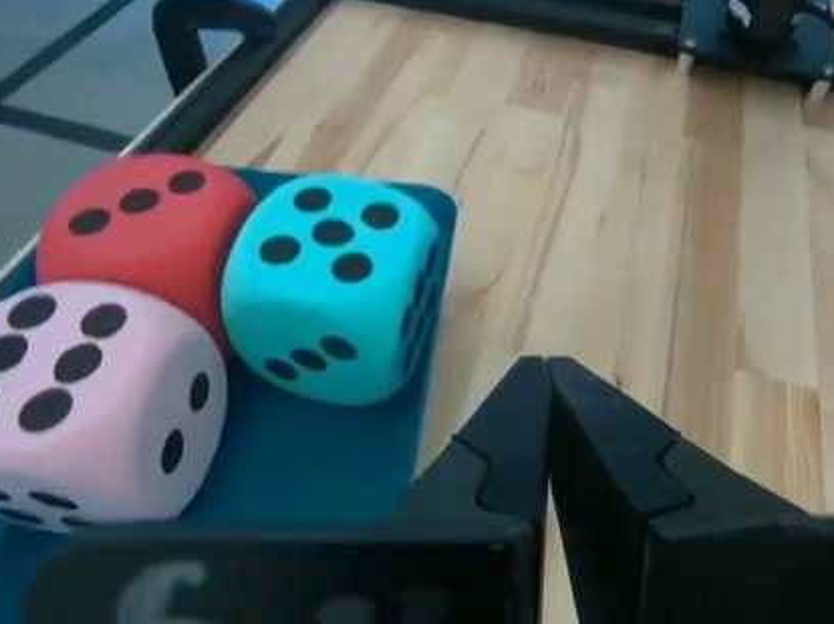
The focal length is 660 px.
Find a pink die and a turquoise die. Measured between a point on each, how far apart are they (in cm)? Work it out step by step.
Pink die: at (73, 401), depth: about 22.3 cm
Turquoise die: at (333, 272), depth: about 26.7 cm
Offset in the image plane: about 9.1 cm
Depth offset = 26.7 - 22.3 = 4.4 cm
Distance = sqrt(offset in the image plane^2 + depth offset^2) = sqrt(9.1^2 + 4.4^2) = 10.1 cm
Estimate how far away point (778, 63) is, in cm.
50.2
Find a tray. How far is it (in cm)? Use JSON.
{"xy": [315, 461], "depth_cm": 29.7}
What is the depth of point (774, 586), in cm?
3.9
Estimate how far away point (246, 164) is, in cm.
43.0
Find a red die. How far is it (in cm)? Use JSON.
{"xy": [146, 222], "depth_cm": 27.9}
